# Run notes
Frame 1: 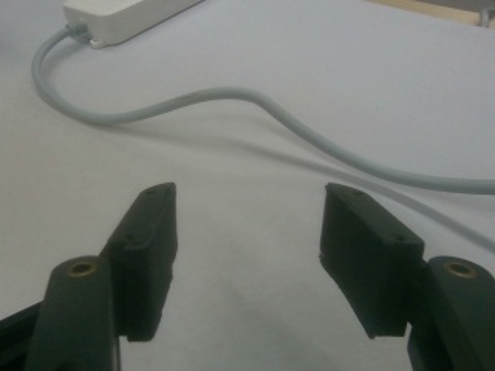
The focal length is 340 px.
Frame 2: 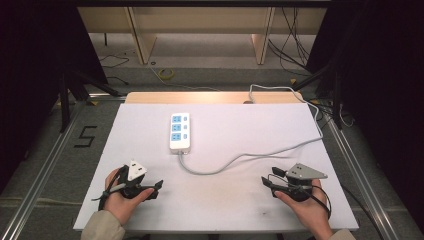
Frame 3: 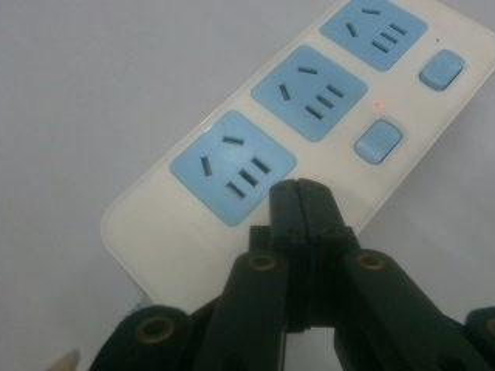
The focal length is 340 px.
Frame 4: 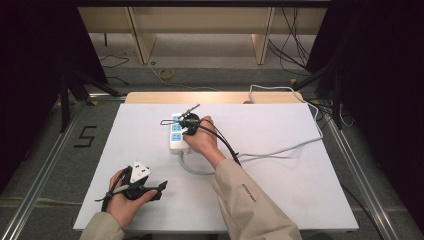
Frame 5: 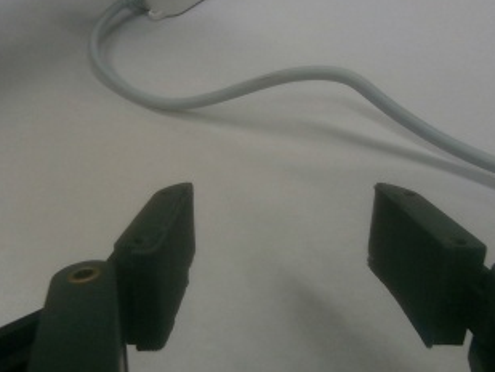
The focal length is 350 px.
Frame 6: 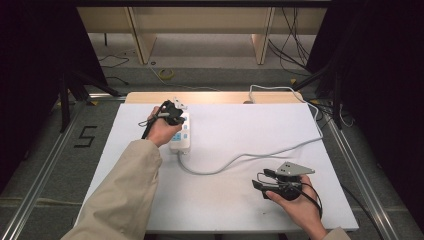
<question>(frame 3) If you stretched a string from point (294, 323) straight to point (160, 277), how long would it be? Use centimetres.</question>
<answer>4.9</answer>
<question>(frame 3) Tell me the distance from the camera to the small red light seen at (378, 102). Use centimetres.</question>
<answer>12.6</answer>
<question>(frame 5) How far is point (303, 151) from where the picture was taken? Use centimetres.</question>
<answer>18.9</answer>
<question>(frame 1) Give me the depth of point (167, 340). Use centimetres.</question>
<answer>13.8</answer>
